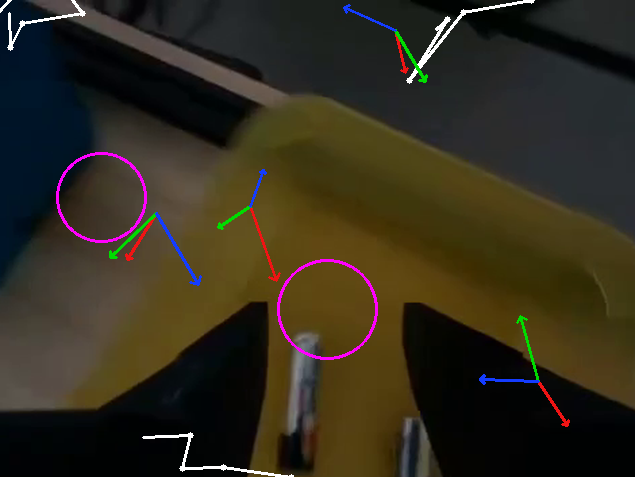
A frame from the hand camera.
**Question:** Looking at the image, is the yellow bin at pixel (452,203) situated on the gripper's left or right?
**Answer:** Right.

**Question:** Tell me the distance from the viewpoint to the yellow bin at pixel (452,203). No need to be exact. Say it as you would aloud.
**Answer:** Fifteen centimetres.

